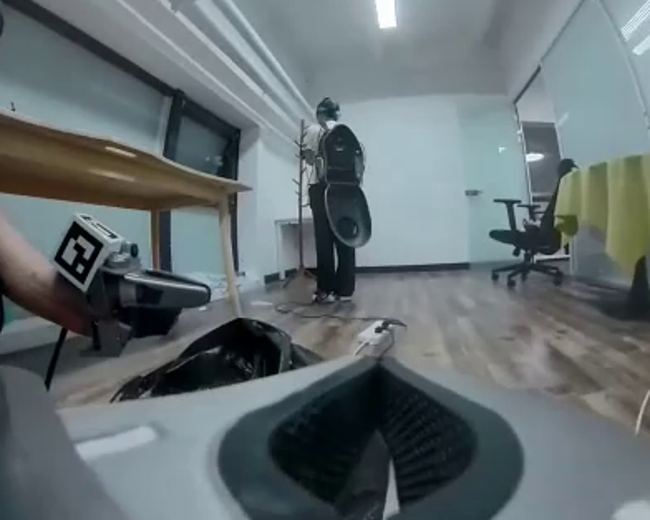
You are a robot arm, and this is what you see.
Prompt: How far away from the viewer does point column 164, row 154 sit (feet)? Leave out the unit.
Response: 6.3

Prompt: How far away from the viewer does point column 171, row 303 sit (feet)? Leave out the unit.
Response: 1.0

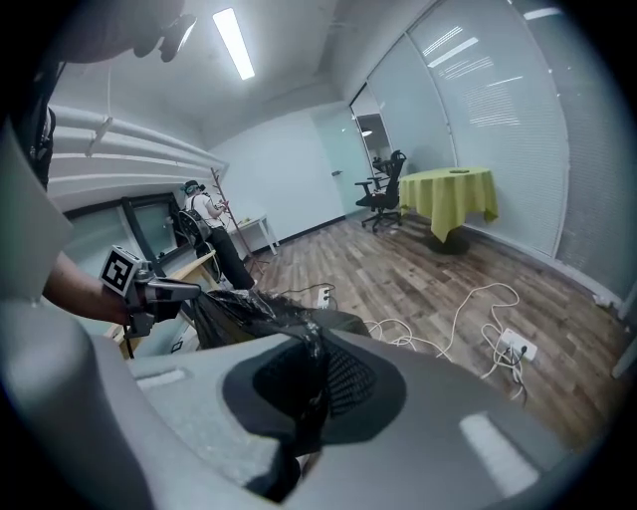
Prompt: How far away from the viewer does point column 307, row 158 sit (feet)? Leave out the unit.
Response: 9.1

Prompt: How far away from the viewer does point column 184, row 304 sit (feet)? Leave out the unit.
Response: 4.7

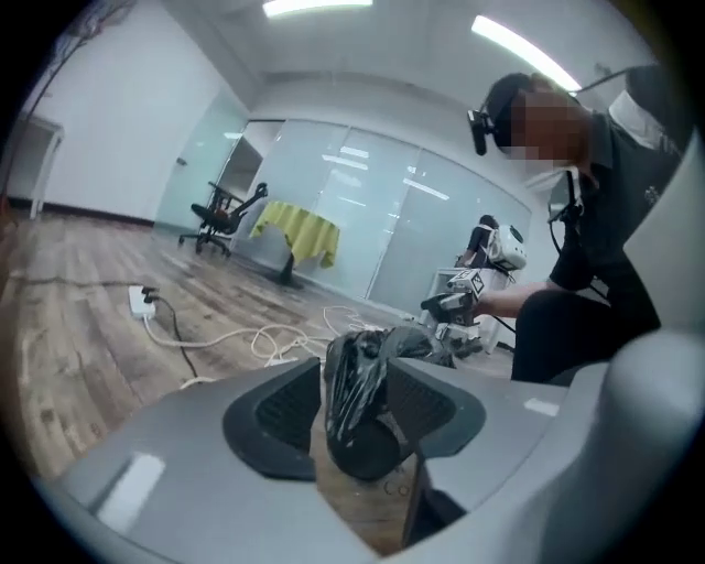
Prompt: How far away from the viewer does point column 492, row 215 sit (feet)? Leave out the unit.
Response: 6.6

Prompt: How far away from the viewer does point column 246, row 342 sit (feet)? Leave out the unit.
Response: 1.9

